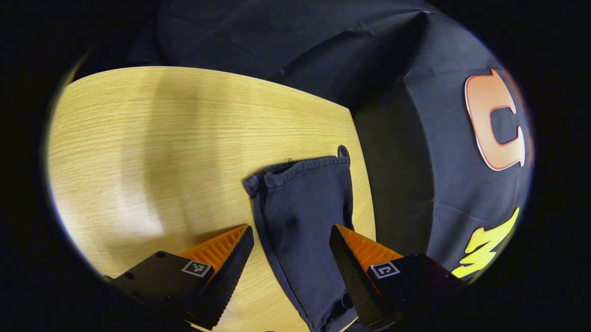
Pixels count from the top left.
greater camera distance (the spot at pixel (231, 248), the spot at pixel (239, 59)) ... spot at pixel (239, 59)
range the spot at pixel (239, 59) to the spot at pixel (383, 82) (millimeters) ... 441
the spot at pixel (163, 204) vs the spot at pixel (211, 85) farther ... spot at pixel (211, 85)
